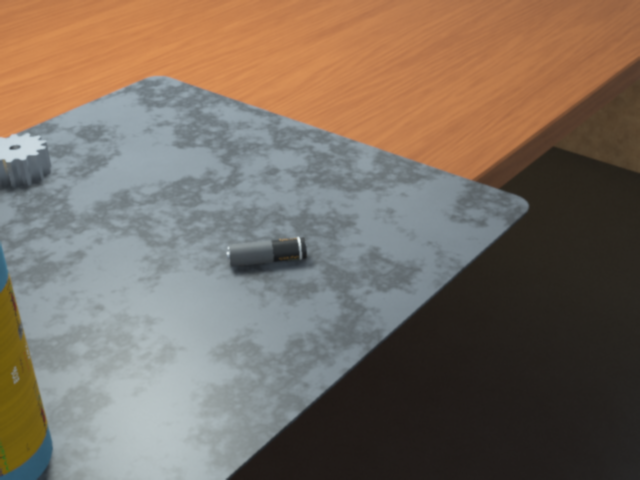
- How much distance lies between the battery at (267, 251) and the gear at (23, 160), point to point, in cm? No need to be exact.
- Roughly 22 cm.
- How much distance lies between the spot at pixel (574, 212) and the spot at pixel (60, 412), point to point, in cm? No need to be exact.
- Roughly 147 cm.
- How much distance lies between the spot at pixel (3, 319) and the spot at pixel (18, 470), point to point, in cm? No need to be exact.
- Roughly 8 cm.
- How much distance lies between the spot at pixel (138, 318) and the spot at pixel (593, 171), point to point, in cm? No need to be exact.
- Roughly 156 cm.
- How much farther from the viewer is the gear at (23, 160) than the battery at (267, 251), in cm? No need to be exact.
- Roughly 9 cm.
